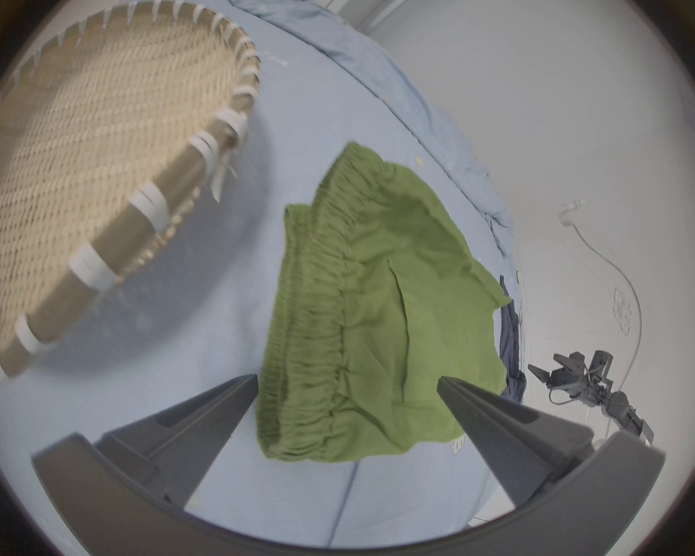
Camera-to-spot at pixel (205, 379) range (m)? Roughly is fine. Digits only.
0.09
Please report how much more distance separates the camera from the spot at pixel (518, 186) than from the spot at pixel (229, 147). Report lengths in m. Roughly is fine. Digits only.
1.17
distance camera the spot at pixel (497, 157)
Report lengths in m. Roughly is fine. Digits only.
1.15
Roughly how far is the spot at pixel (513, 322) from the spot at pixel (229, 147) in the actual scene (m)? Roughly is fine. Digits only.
0.86
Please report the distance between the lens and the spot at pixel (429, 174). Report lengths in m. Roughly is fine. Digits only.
0.38
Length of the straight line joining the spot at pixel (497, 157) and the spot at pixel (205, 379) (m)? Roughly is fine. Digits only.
1.92
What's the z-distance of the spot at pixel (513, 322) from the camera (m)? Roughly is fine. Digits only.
0.58
